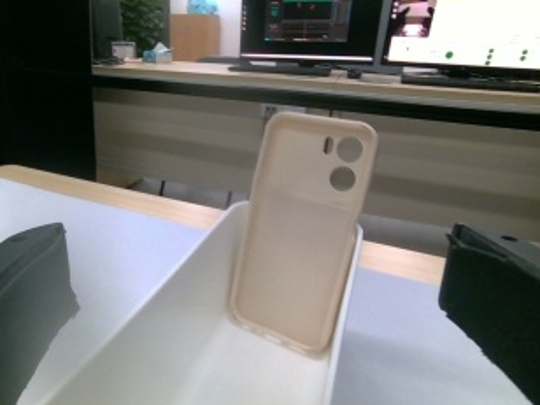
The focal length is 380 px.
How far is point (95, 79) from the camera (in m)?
1.31
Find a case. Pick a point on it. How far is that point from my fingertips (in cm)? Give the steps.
Where the fingertips would meet: pixel (250, 238), depth ≈ 11.2 cm
Case: pixel (318, 153), depth ≈ 27.4 cm
Forward = object depth - fingertip depth = 27.4 - 11.2 = 16.2 cm
Right of the fingertips ≈ 6.2 cm
Down from the fingertips ≈ -5.0 cm
Straight-line distance = √(forward² + right² + down²) = √(16.2² + 6.2² + (-5.0)²) = 18.1 cm
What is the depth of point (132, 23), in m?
3.78
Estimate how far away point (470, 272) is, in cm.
8.1
